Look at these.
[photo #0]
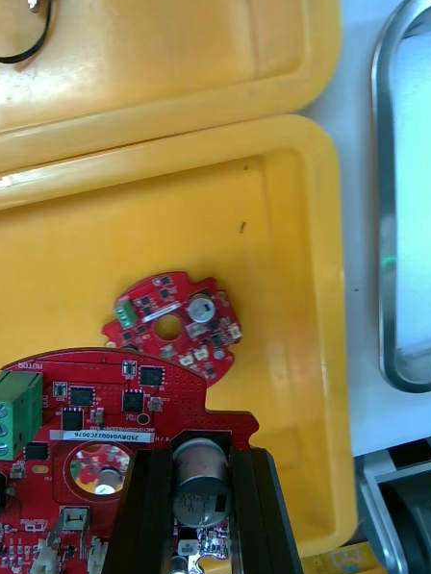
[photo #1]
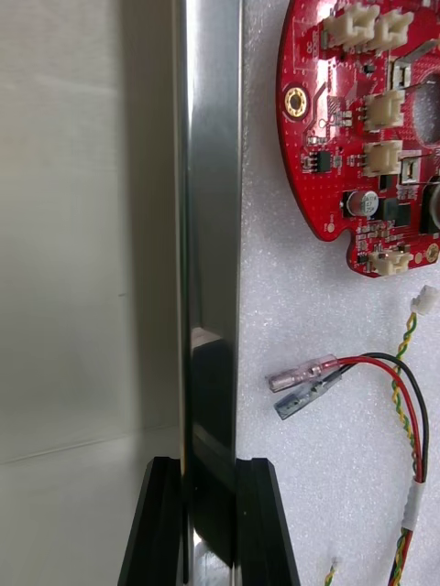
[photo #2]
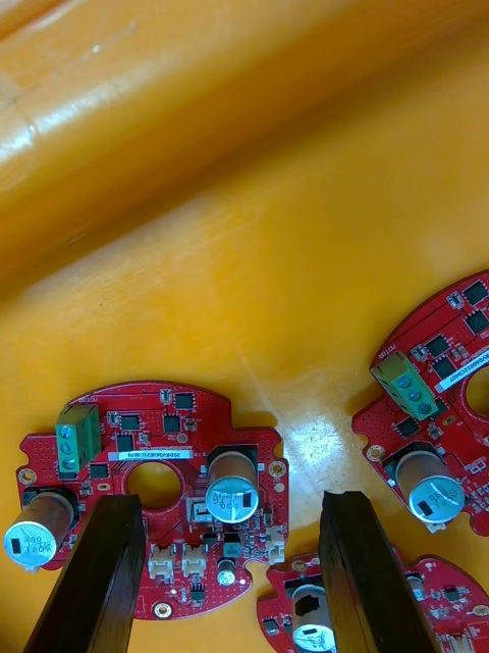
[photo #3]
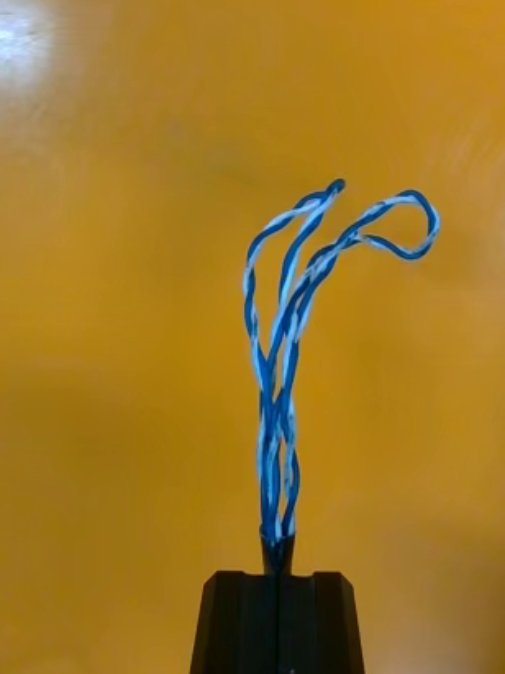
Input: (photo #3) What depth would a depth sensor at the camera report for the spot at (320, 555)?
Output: Roughly 15.8 centimeters.
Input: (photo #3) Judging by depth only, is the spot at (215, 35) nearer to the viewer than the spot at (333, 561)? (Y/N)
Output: Y
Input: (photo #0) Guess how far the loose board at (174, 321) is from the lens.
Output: Maybe 26.3 centimeters.
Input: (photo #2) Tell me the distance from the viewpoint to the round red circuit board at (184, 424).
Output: The round red circuit board at (184, 424) sits about 13.1 centimeters away.
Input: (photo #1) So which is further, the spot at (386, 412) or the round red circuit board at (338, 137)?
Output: I think the spot at (386, 412).
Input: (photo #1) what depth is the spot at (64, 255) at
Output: I'd estimate 9.3 centimeters.
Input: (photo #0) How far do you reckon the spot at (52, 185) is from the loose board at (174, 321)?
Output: Approximately 12.8 centimeters.
